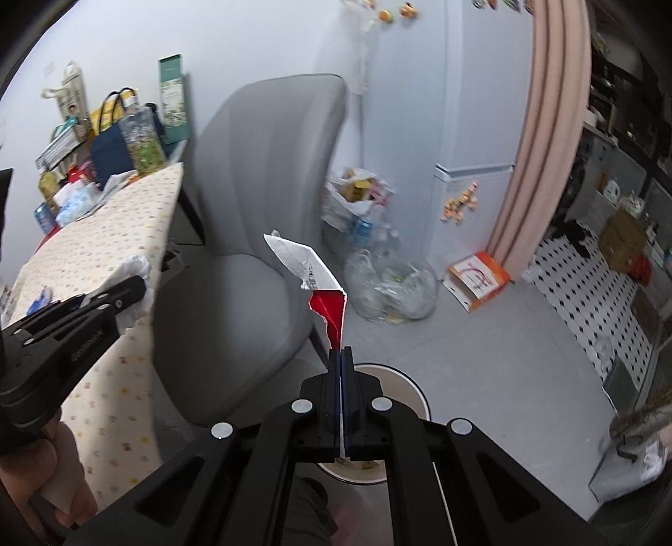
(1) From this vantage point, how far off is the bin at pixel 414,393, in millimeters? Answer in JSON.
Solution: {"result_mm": 465}
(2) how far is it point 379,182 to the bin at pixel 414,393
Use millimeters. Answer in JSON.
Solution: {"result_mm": 896}
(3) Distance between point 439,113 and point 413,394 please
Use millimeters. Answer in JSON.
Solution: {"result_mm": 764}
